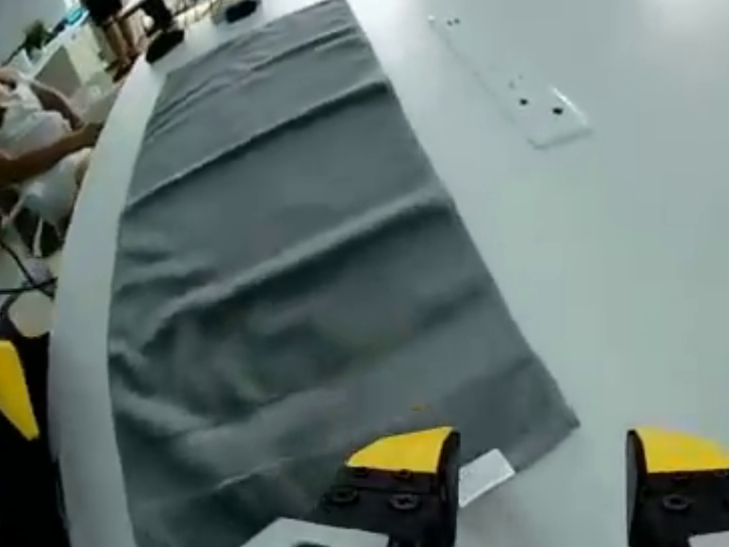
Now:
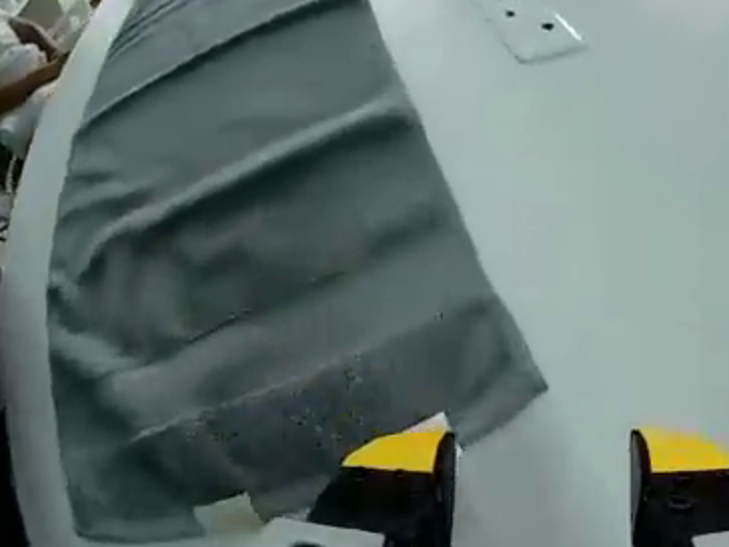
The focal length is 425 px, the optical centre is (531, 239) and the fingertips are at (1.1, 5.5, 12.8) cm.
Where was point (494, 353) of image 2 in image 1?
[535, 400]
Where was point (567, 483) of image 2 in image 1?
[599, 501]
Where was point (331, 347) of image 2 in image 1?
[391, 405]
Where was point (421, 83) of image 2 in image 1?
[450, 170]
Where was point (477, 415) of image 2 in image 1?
[522, 450]
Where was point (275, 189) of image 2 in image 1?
[335, 270]
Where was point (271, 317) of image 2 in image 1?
[339, 382]
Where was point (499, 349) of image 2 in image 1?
[539, 397]
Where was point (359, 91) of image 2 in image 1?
[400, 181]
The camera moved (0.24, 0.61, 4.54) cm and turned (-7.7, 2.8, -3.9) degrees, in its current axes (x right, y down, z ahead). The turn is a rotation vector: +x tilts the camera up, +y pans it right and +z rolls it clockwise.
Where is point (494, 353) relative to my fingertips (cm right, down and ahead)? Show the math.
Match in image 1: (535, 400)
Lens distortion: too large to triangulate
Depth ≈ 18.9 cm
Right of the camera = (x - centre x) · depth / focal length = (494 - 531) · 18.9 / 425 = -1.6 cm
Down from the camera = (y - centre y) · depth / focal length = (353 - 239) · 18.9 / 425 = 5.1 cm
Offset = (right, down, depth) - fingertips = (-1.6, 5.1, 18.9) - (1.1, 5.5, 12.8) = (-2.7, -0.4, 6.1) cm
Would the fingertips close on that exact spot? no
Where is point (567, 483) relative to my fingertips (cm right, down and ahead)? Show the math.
Match in image 1: (599, 501)
Lens distortion: too large to triangulate
Depth ≈ 16.5 cm
Right of the camera ≈ 1.6 cm
Down from the camera ≈ 10.8 cm
Offset = (right, down, depth) - fingertips = (1.6, 10.8, 16.5) - (1.1, 5.5, 12.8) = (0.5, 5.3, 3.7) cm
Would the fingertips close on that exact spot? no
